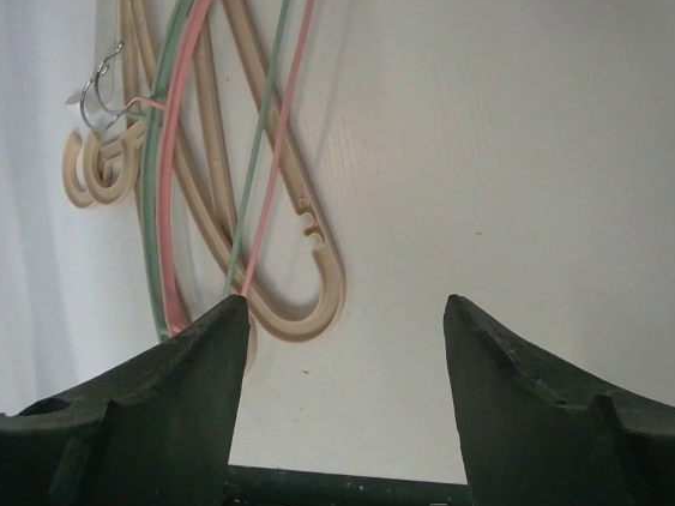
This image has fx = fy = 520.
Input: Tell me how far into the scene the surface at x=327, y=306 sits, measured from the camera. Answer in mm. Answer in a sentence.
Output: The range from the camera to the surface at x=327, y=306 is 336 millimeters.
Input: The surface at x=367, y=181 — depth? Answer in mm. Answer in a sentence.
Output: Looking through the camera, the surface at x=367, y=181 is about 315 millimeters away.
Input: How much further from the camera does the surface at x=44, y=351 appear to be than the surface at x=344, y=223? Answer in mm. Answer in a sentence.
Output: Depth-wise, the surface at x=44, y=351 exceeds the surface at x=344, y=223 by 240 millimeters.
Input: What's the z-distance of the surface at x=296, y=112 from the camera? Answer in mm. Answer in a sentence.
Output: The surface at x=296, y=112 lies at roughly 342 millimeters from the camera.
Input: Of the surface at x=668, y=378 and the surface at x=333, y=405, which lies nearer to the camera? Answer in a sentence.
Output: Between the surface at x=668, y=378 and the surface at x=333, y=405, the one that comes first in depth is the surface at x=668, y=378.
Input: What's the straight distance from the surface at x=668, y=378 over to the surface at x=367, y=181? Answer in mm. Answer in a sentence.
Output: The direct distance between the surface at x=668, y=378 and the surface at x=367, y=181 works out to 187 millimeters.
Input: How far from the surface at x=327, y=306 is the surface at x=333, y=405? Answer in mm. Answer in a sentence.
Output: The surface at x=333, y=405 and the surface at x=327, y=306 are 67 millimeters apart.
